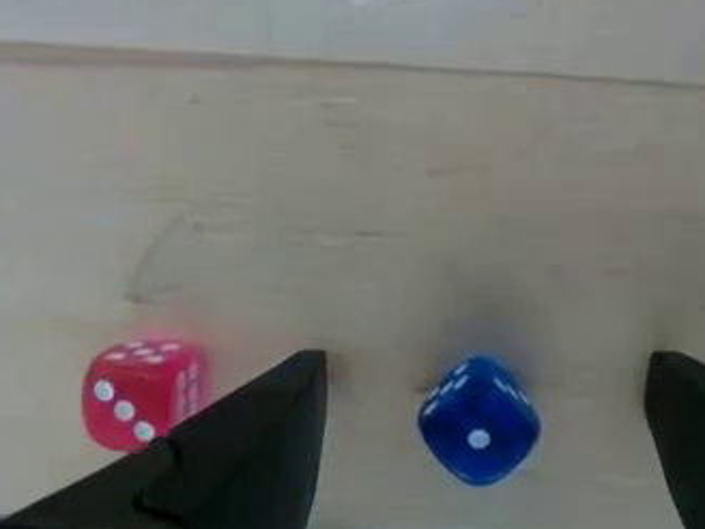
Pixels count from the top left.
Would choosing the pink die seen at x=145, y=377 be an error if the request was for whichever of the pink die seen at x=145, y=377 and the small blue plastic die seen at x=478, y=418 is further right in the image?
yes
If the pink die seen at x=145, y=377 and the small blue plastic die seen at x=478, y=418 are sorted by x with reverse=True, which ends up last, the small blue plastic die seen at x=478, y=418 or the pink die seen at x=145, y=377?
the pink die
